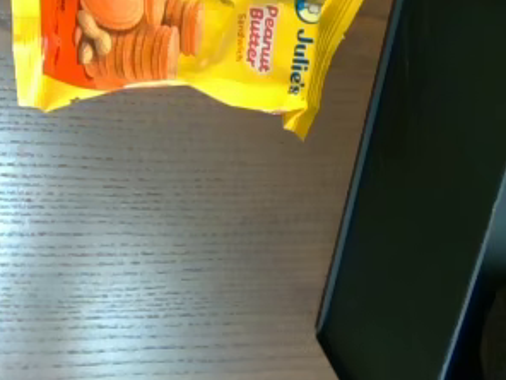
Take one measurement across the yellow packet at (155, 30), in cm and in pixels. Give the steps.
Real size ≈ 11.1 cm
Endpoints: (13, 7), (329, 59)
Apparent size = √((329 - 13)² + (59 - 7)²) = 320 px
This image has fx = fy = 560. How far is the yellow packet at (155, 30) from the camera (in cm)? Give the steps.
Distance = focal length × real size / apparent size = 560 × 11.1 / 320 = 19.4 cm
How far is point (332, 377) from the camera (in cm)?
29.2
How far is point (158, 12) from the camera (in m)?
0.180
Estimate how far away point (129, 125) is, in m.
0.222
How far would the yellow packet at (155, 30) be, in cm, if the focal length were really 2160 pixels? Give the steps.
Distance = focal length × real size / apparent size = 2160 × 11.1 / 320 = 74.9 cm
